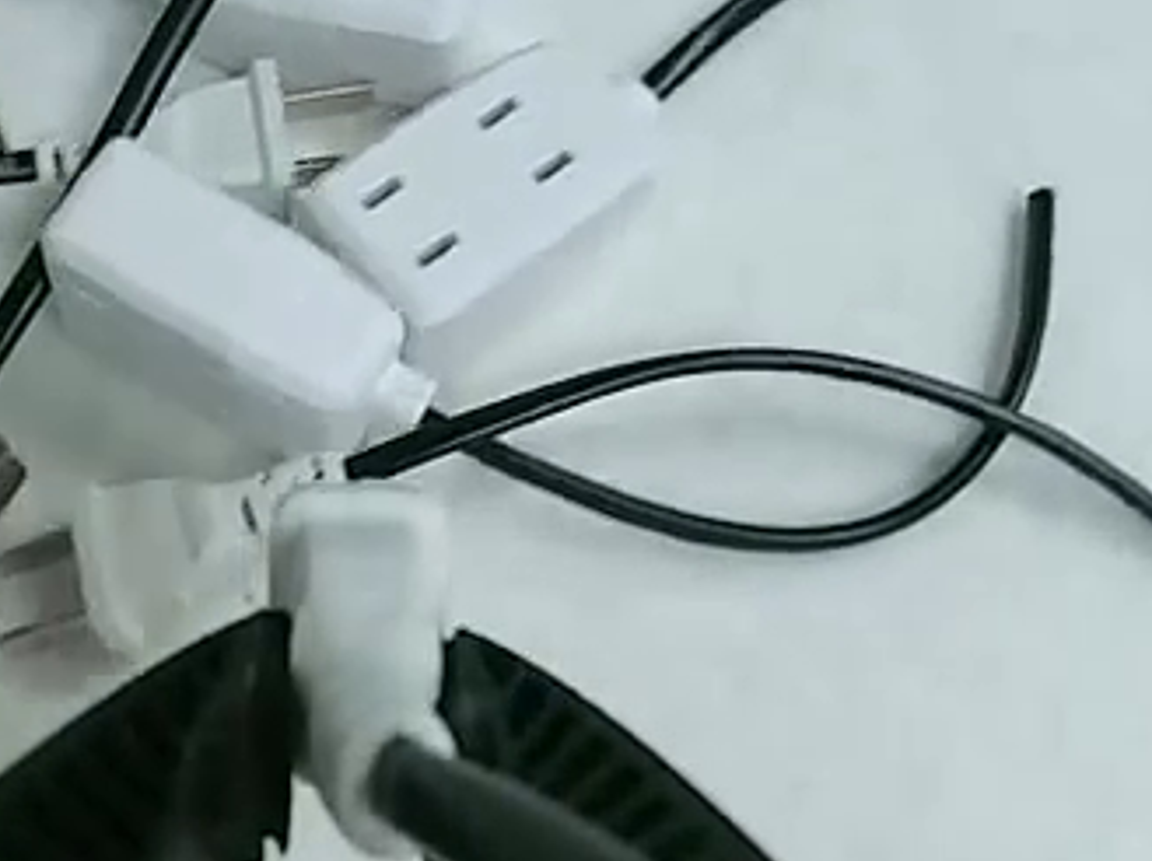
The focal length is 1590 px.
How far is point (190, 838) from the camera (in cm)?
10.9
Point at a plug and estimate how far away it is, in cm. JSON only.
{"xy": [491, 183], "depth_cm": 22.6}
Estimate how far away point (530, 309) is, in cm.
23.9
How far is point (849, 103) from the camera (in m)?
0.25
